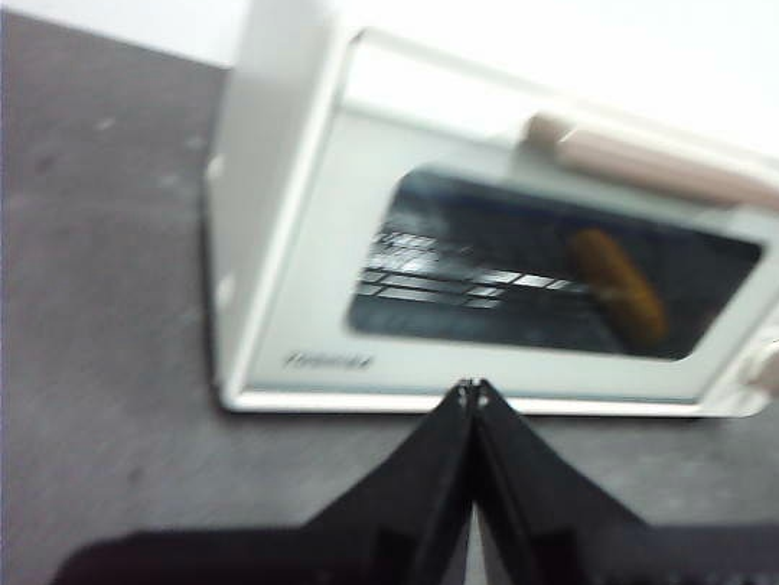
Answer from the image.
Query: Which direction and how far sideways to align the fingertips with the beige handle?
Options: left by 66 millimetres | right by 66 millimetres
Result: right by 66 millimetres
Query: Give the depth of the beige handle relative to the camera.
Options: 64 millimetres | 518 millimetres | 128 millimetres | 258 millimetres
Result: 258 millimetres
